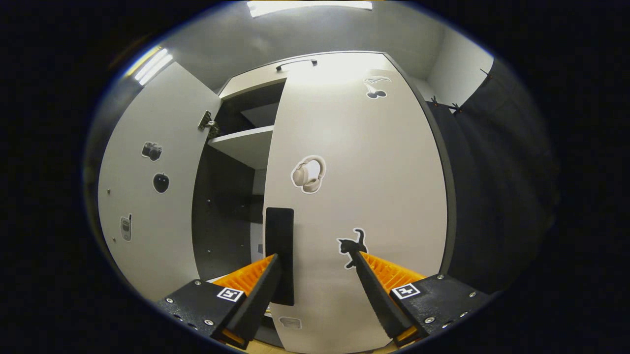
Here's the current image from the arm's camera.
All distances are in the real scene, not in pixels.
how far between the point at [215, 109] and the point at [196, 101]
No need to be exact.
As the crow flies, the point at [215, 109] to the point at [196, 101] is 82 mm.
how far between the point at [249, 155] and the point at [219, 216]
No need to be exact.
As the crow flies, the point at [249, 155] to the point at [219, 216] is 230 mm.
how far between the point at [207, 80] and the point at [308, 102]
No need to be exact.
As the crow flies, the point at [207, 80] to the point at [308, 102] is 2351 mm.
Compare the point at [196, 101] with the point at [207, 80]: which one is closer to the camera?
Out of the point at [196, 101] and the point at [207, 80], closest to the camera is the point at [196, 101].
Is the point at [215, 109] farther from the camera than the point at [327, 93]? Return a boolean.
True
